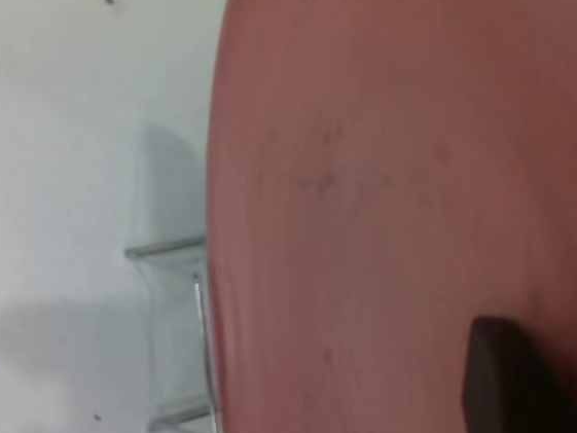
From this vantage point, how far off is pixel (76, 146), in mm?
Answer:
319 mm
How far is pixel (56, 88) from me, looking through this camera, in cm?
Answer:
31.8 cm
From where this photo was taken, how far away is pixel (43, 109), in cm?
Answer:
31.4 cm
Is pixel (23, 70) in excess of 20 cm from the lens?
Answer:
yep
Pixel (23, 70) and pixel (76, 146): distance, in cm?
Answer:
4.4 cm
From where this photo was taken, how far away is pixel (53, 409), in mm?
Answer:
299 mm
